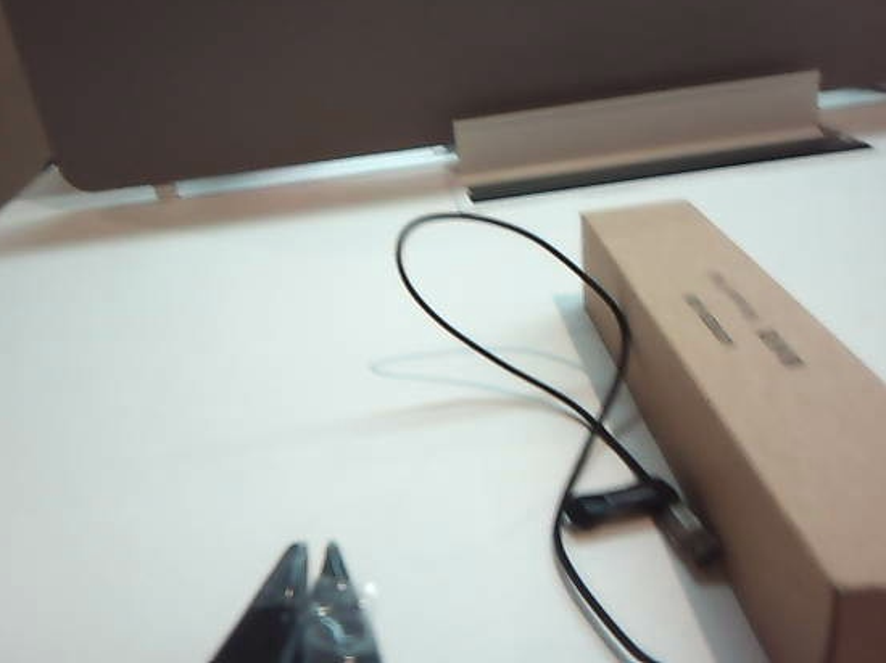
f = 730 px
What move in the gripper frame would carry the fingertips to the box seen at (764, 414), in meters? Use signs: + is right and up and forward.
[0.15, -0.09, 0.15]
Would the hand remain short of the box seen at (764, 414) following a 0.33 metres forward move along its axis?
no
